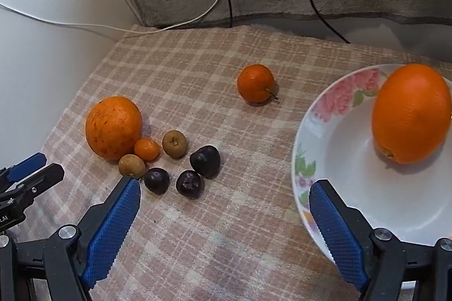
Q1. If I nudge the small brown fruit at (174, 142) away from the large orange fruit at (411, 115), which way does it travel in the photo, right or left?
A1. Left

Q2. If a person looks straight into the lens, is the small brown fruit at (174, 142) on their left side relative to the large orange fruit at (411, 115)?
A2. No

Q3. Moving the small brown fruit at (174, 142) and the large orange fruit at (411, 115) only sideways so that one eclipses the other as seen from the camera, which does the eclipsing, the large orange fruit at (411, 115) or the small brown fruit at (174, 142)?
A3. The large orange fruit

